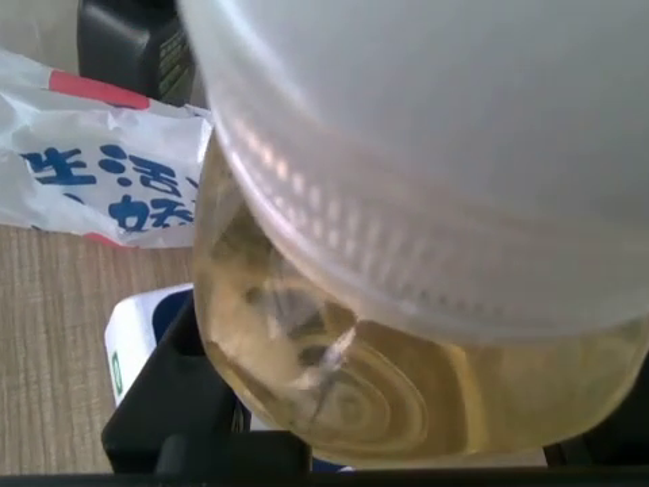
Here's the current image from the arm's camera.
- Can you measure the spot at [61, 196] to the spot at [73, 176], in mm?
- 19 mm
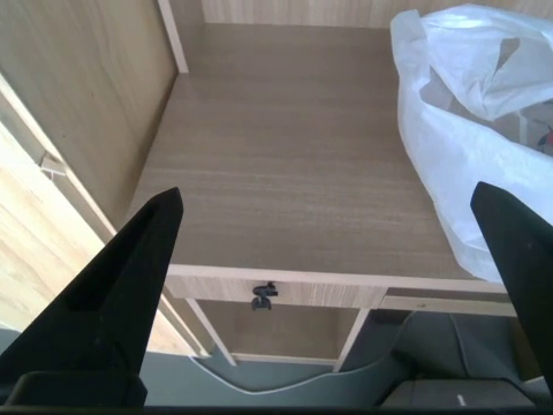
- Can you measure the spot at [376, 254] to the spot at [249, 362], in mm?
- 743 mm
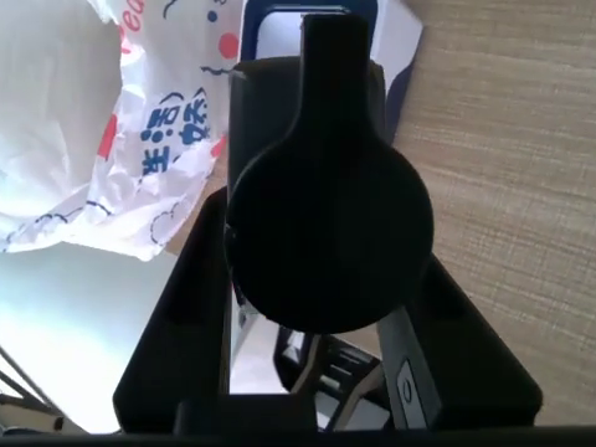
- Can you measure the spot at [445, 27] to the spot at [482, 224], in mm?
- 123 mm
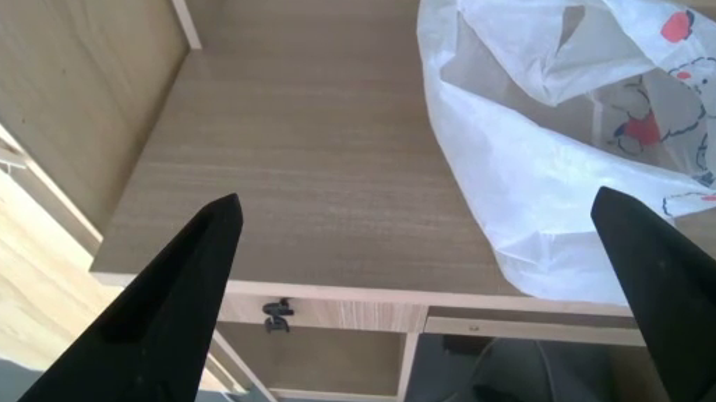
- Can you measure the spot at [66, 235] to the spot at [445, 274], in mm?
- 374 mm
